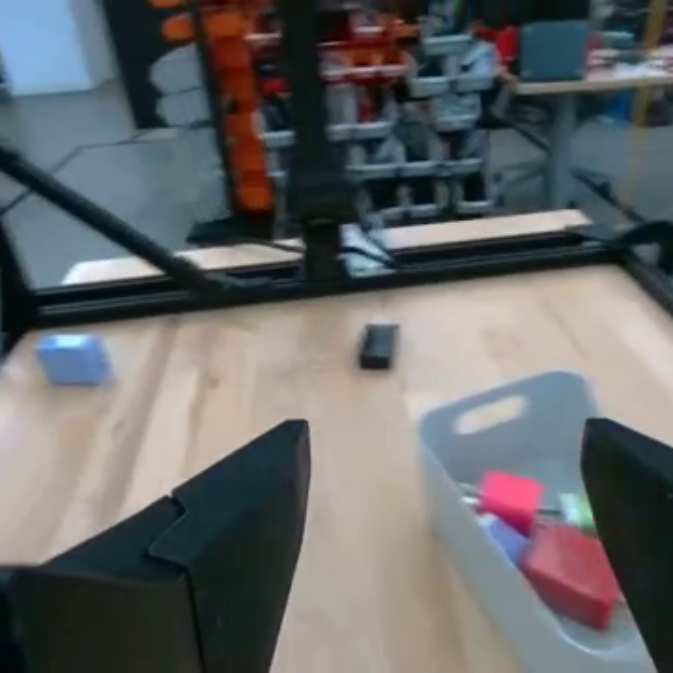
(1) What forward advance puts the fingertips level with the red block seen at (509,494)?
Solution: Something like 252 mm.
(2) how much do i slide the jaws over and up or down so they're lined up on the red block seen at (509,494)
Solution: Roughly 73 mm to the right and 185 mm down.
